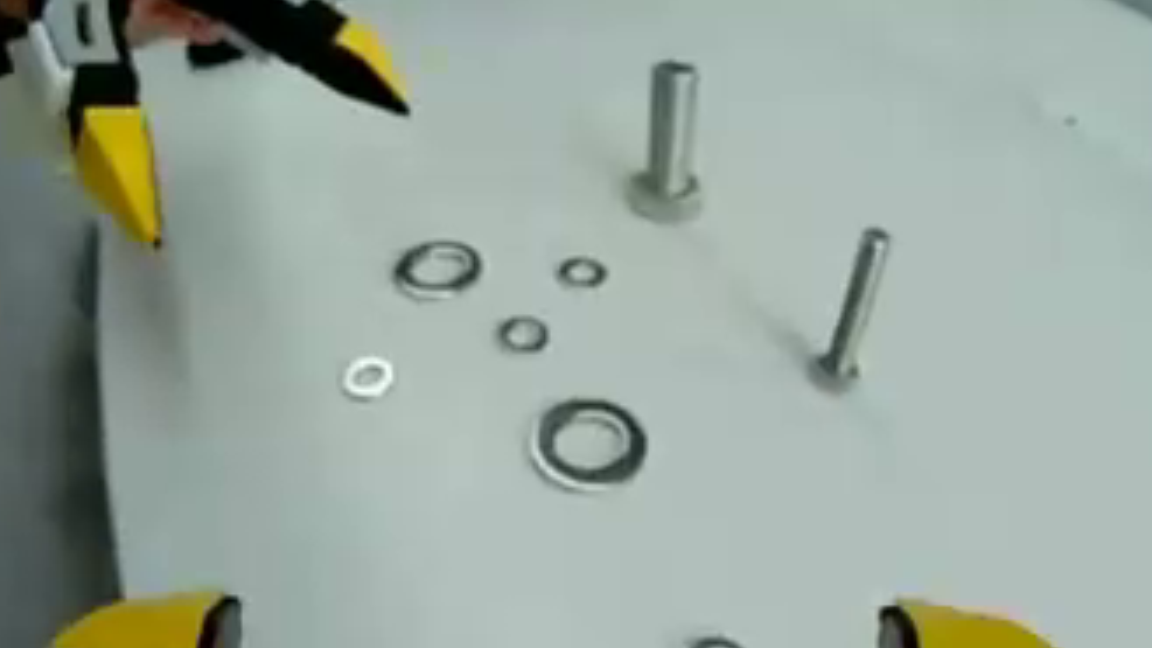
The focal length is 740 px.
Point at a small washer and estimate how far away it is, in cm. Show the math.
Position in the image: (439, 267)
Endpoints: (393, 271), (481, 271)
Size in pixels = 481 - 393 = 88 px
Physical size: about 3.5 cm
Distance from the camera = focal length * physical size / size in pixels = 740 * 3.5 / 88 = 29.4 cm
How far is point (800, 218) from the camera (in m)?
0.318
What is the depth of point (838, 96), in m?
0.425
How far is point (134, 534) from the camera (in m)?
0.198
